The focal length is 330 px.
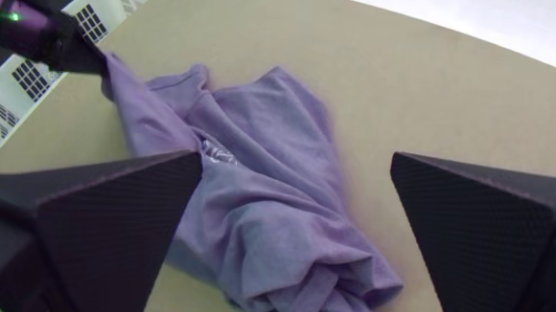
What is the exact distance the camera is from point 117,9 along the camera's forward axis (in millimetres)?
887

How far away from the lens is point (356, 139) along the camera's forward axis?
1.154 ft

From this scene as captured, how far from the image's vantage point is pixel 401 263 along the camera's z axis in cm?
27.9

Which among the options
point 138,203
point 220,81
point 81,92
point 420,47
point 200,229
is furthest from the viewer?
point 81,92

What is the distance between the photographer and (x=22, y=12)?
0.242 metres

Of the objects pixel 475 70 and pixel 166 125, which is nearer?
pixel 166 125

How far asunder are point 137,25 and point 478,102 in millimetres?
617

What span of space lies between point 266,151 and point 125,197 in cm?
25.0

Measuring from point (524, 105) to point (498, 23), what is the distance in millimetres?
160

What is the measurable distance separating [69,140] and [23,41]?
249mm

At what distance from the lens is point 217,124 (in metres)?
0.355

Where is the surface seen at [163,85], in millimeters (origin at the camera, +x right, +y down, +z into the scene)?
(-172, -99, 464)

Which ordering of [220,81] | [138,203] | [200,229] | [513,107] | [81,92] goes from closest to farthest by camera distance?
1. [138,203]
2. [200,229]
3. [513,107]
4. [220,81]
5. [81,92]

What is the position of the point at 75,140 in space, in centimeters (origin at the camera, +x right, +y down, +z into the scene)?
(-33.1, -0.7, 46.8)

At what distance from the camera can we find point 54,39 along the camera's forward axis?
270mm

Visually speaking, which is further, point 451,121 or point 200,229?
point 451,121

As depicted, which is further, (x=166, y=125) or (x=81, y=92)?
(x=81, y=92)

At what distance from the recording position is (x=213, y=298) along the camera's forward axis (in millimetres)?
308

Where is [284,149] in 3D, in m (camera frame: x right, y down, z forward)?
(0.006, -0.006, 0.323)

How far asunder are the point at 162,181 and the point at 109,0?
1051 millimetres

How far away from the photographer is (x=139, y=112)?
30.3 cm

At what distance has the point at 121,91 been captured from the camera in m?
0.314

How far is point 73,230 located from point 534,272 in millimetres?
86
